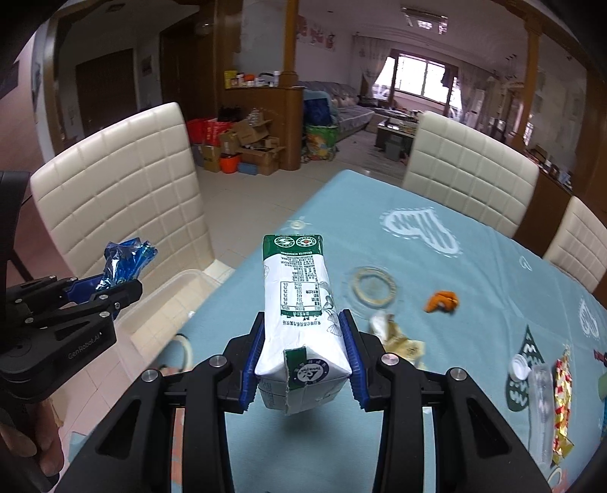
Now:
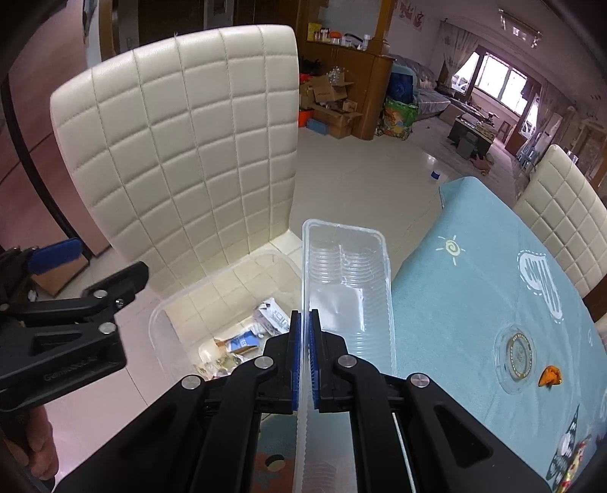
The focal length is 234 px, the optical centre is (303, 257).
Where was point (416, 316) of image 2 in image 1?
[255, 272]
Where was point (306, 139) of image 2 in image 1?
[238, 182]
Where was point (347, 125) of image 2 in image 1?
[273, 160]
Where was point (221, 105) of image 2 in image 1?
[138, 173]
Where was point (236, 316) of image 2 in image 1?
hidden
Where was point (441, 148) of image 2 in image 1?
[369, 158]
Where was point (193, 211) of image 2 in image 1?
hidden
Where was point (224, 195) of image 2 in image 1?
[153, 238]
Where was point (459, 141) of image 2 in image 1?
[385, 146]
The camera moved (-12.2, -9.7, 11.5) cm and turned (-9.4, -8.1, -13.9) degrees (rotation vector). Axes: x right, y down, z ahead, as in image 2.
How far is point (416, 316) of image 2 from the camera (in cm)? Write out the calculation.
Match in image 1: (255, 272)
Lens distortion: too large to triangulate
Depth by eye: about 19.5 cm
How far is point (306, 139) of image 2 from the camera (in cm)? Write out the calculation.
Match in image 1: (238, 182)
Lens distortion: too large to triangulate
Depth by eye: about 184.8 cm
